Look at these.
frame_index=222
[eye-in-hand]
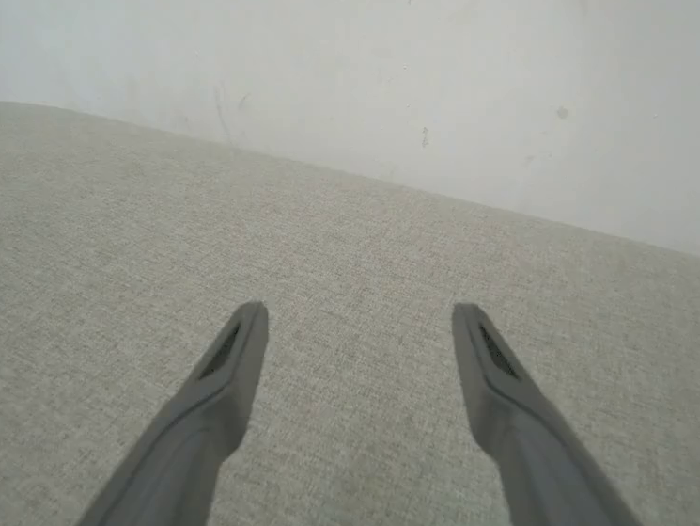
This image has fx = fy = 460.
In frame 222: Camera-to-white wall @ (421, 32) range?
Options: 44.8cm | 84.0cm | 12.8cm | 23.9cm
44.8cm
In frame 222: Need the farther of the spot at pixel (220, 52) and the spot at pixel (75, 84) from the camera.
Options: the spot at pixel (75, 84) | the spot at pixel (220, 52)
the spot at pixel (75, 84)
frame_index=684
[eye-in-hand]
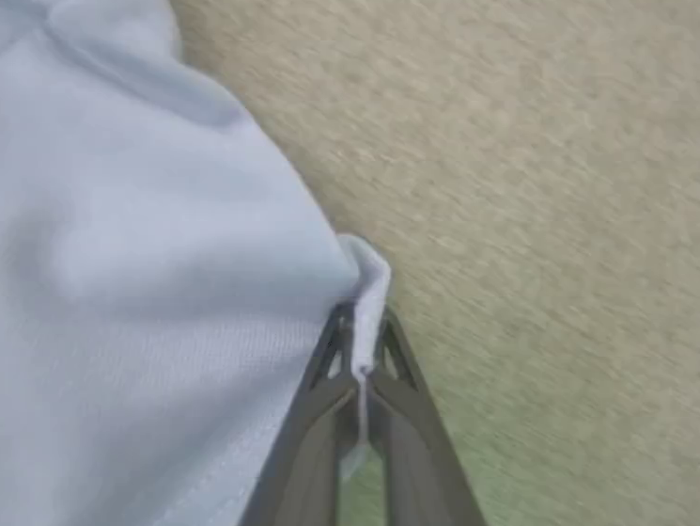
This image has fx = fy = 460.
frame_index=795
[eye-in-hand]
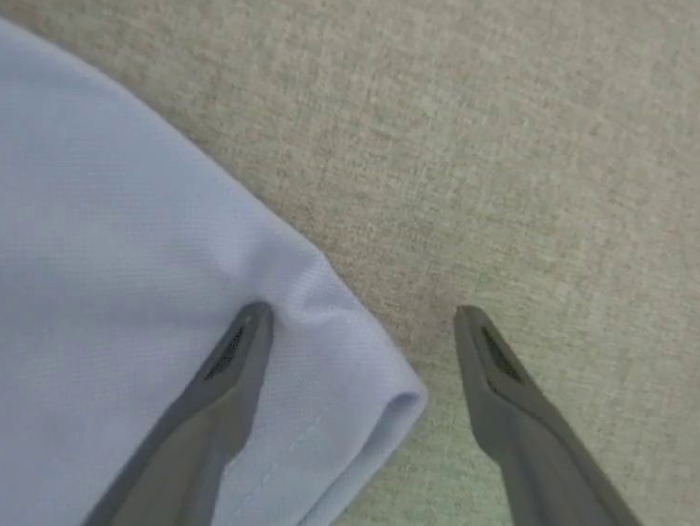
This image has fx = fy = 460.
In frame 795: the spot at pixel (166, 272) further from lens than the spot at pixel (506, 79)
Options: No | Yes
No
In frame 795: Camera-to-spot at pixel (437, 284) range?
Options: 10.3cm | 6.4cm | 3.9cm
10.3cm
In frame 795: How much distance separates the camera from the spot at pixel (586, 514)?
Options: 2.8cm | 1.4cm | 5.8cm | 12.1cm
5.8cm
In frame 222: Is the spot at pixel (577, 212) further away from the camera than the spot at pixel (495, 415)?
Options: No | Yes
Yes
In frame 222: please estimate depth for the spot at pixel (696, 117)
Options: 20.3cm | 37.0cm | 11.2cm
37.0cm
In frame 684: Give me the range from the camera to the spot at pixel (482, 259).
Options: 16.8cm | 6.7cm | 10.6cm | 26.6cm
10.6cm
